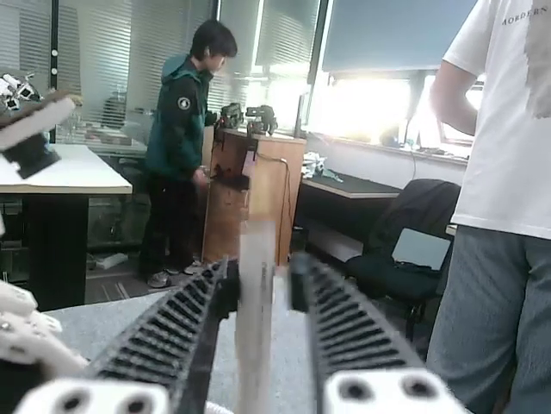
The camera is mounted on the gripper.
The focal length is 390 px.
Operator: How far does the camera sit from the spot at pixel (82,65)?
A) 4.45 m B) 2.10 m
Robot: B)
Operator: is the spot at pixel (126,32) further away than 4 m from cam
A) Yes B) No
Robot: B)
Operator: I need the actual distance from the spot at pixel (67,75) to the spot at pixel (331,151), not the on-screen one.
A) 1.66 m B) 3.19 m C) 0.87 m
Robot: A)
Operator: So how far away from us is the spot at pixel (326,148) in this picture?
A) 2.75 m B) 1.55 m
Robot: A)
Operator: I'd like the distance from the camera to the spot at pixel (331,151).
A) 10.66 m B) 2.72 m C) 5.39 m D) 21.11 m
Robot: B)
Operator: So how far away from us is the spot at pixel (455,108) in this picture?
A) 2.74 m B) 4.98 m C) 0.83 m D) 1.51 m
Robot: C)
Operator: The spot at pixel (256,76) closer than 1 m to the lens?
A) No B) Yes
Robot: A)
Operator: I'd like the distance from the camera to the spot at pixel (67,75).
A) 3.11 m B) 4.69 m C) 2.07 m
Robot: C)
